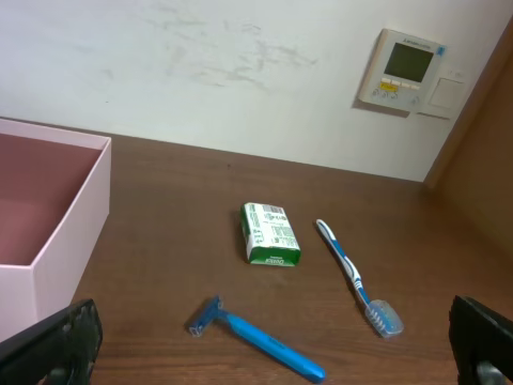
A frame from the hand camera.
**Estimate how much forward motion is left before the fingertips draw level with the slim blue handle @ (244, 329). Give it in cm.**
14.2 cm

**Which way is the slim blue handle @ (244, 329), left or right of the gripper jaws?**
left

